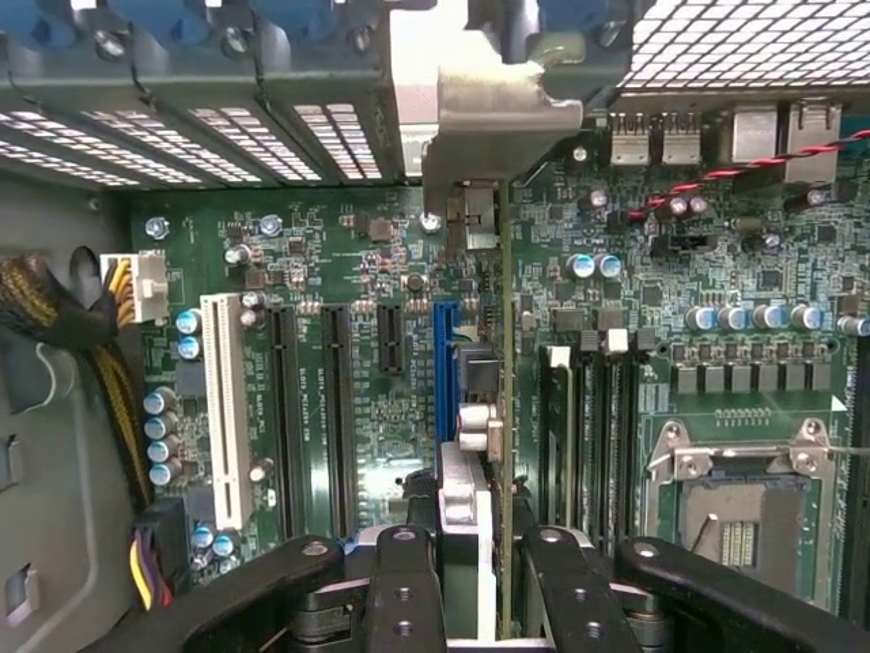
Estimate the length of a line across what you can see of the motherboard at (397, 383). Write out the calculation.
Actual span ~ 27.4 cm
Endpoints: (148, 382), (853, 386)
Apparent span = sqrt((853 - 148)**2 + (386 - 382)**2) = 705 px
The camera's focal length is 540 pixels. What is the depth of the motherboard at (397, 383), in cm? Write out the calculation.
Depth = focal length * actual span / apparent span = 540 * 27.4 / 705 = 21.0 cm
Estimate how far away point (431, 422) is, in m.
0.206
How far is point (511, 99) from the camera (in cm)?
9.2
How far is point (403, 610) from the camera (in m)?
0.082
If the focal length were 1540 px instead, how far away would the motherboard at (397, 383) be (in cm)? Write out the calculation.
Depth = focal length * actual span / apparent span = 1540 * 27.4 / 705 = 59.9 cm
